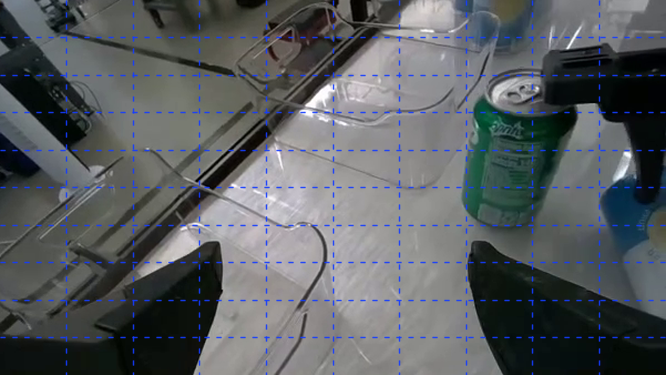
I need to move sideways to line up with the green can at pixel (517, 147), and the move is 12.5 cm to the right.
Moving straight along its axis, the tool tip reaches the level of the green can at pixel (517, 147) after 14.1 cm.
